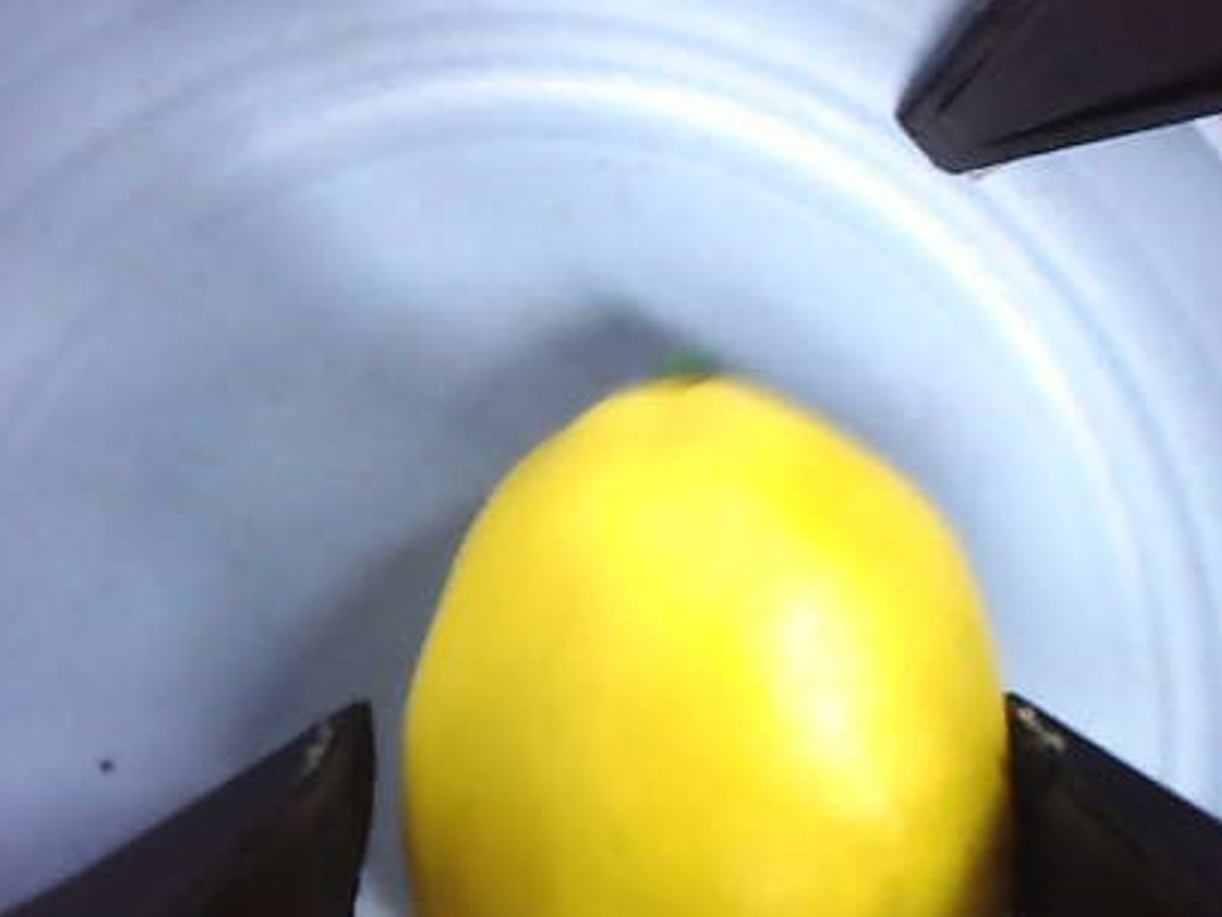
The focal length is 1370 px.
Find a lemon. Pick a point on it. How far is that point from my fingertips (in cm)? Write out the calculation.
Where the fingertips would meet: at (684, 745), depth ~ 13.3 cm
Lemon: at (712, 836), depth ~ 10.9 cm
Forward = object depth - fingertip depth = 10.9 - 13.3 = -2.4 cm
Right of the fingertips ~ 0.2 cm
Down from the fingertips ~ 0.3 cm
Distance = sqrt(forward**2 + right**2 + down**2) = sqrt((-2.4)**2 + 0.2**2 + 0.3**2) = 2.4 cm
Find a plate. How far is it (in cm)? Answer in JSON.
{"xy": [167, 240], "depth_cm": 15.7}
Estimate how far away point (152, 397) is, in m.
0.16
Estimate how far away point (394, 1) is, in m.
0.15
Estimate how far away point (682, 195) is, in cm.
17.5
